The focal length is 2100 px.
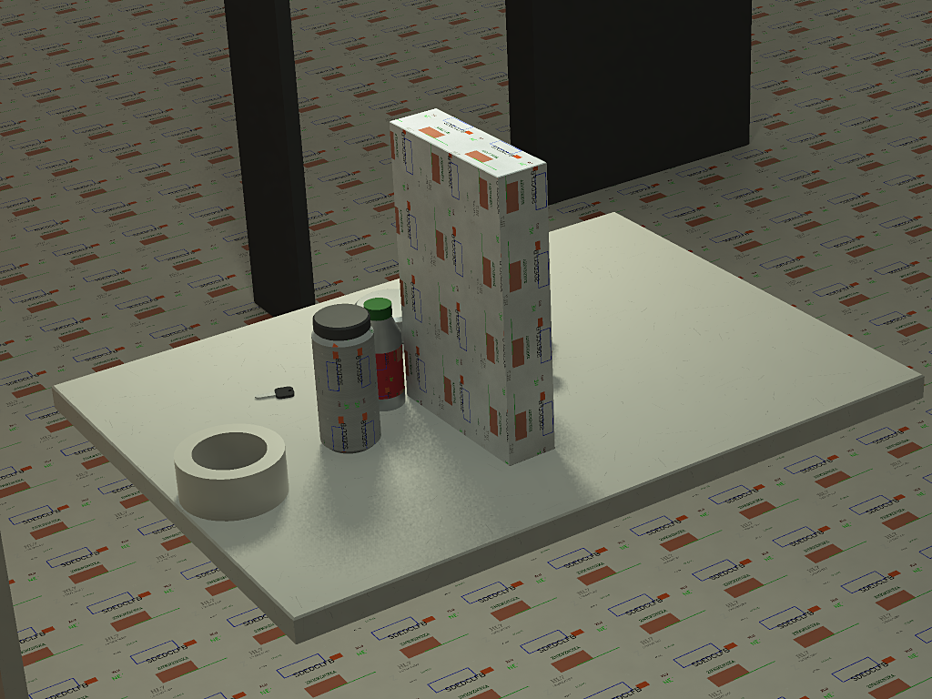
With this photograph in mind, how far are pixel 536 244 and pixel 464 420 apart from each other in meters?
0.236

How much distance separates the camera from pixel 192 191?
506.4 cm

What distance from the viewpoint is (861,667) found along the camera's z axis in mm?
3246

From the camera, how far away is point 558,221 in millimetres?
4809

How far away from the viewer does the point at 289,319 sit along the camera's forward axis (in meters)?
2.470

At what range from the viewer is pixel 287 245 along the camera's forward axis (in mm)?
4261

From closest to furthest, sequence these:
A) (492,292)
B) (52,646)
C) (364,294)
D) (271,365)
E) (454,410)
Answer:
(492,292)
(454,410)
(271,365)
(364,294)
(52,646)

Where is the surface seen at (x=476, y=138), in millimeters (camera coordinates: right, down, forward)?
(10, -209, 2088)

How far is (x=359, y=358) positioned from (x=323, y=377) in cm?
4.4

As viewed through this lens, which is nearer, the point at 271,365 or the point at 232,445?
the point at 232,445

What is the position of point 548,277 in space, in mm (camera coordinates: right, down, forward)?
(82, -72, 2080)

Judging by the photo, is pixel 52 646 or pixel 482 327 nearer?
pixel 482 327

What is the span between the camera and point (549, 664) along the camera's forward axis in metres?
3.289

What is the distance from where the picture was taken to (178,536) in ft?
12.054

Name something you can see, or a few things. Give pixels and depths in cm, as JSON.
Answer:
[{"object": "jar", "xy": [346, 378], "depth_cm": 213.4}, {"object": "box", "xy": [475, 282], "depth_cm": 209.1}]

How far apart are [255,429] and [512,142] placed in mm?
2827

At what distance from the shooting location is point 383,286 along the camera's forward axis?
2538 mm

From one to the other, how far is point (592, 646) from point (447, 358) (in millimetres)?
1250
